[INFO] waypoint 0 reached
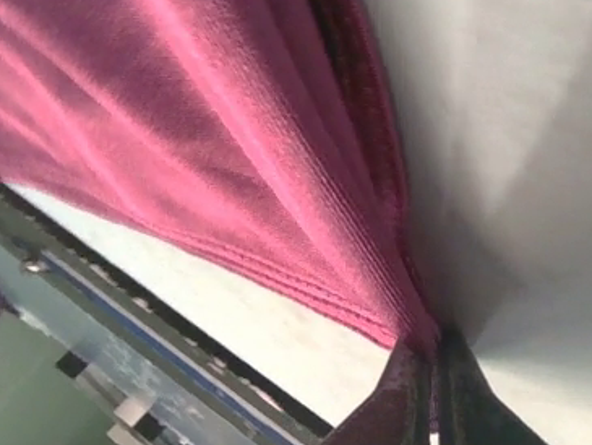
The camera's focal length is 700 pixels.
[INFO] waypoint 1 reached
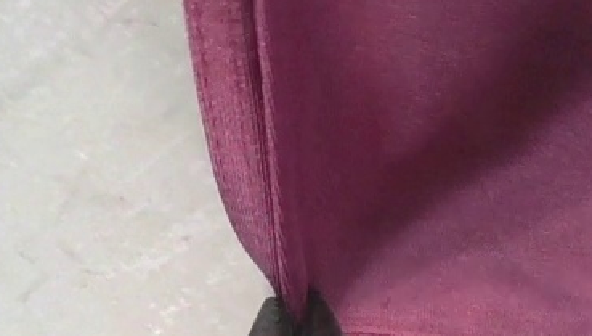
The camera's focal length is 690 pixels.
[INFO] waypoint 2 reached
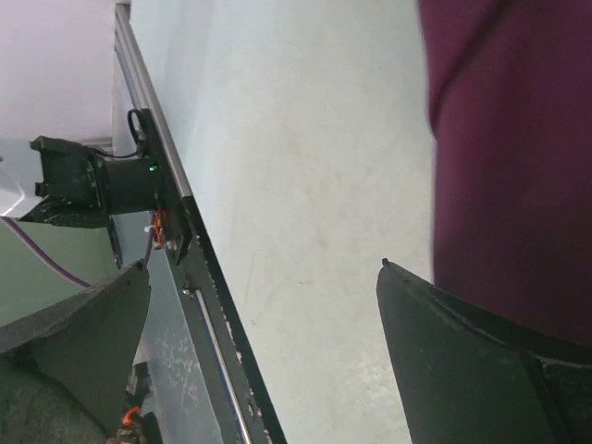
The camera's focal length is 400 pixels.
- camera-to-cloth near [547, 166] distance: 0.11 m
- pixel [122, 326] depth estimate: 0.11 m
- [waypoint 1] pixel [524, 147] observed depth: 0.12 m
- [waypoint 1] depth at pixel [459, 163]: 0.13 m
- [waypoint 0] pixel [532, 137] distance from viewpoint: 0.08 m
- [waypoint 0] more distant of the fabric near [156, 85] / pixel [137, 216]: pixel [137, 216]
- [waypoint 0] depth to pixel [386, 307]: 0.13 m
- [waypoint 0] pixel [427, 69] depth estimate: 0.09 m
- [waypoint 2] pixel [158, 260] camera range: 0.56 m
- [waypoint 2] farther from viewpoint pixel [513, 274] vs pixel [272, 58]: pixel [272, 58]
